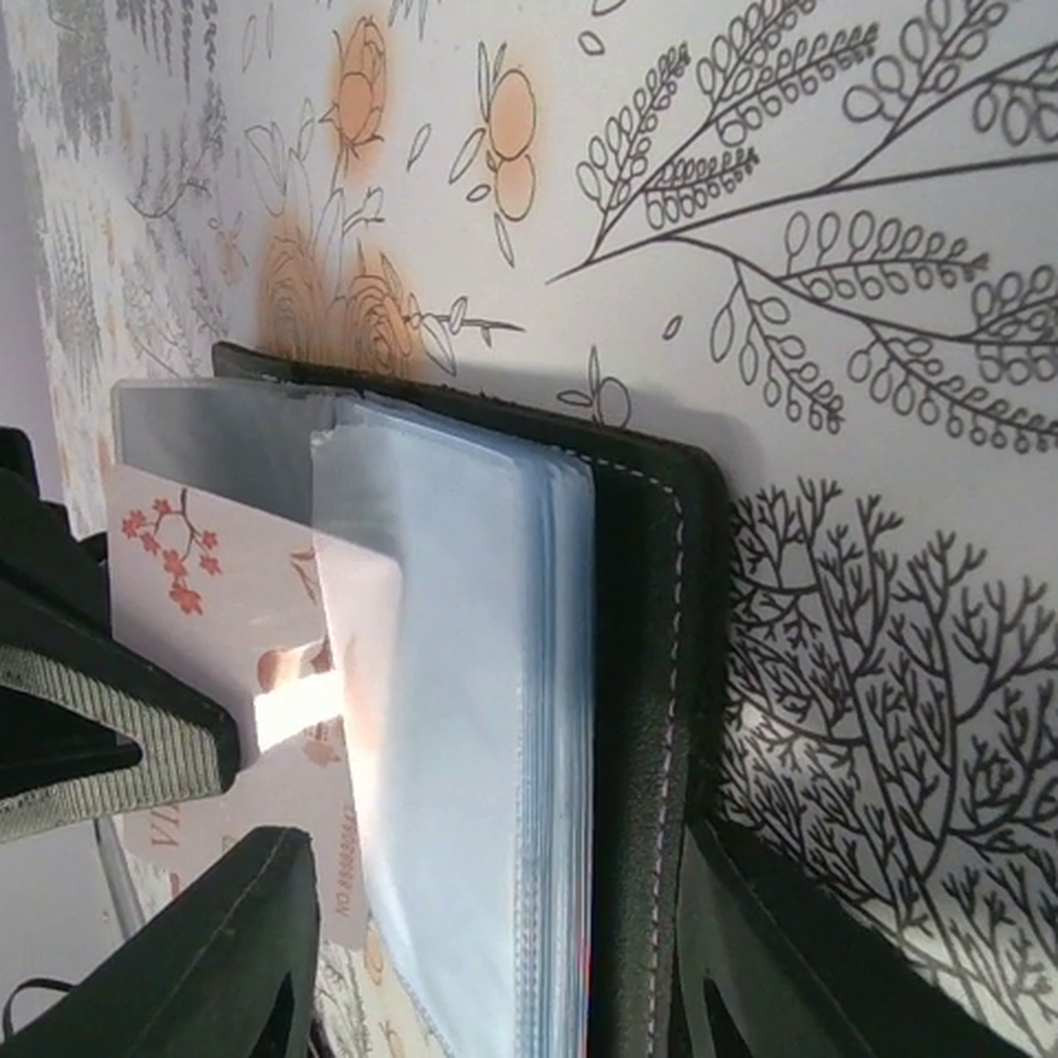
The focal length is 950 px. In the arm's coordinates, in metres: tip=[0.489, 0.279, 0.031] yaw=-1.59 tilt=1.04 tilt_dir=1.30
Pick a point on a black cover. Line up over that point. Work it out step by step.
Black cover: at (660, 474)
Spot straight below the gripper: (627, 834)
Gap right in the image ≈ 0.003 m
Gap up in the image ≈ 0.040 m
Image right, in the arm's axes = (cos(yaw), sin(yaw)) = (cos(-1.59), sin(-1.59)) = (-0.019, -1.000)
Image up, in the arm's axes = (-sin(yaw), cos(yaw)) = (1.000, -0.019)
Move = gap right * image right + gap up * image up = 0.003 * (-0.019, -1.000) + 0.040 * (1.000, -0.019) = (0.040, -0.004) m
New position = tip + move = (0.489, 0.279) + (0.040, -0.004) = (0.529, 0.275) m
Distance to move = sqrt(0.040^2 + (-0.004)^2) = 0.040 m
Lined up already (within 0.02 m)? 0.040 >= 0.02, so no
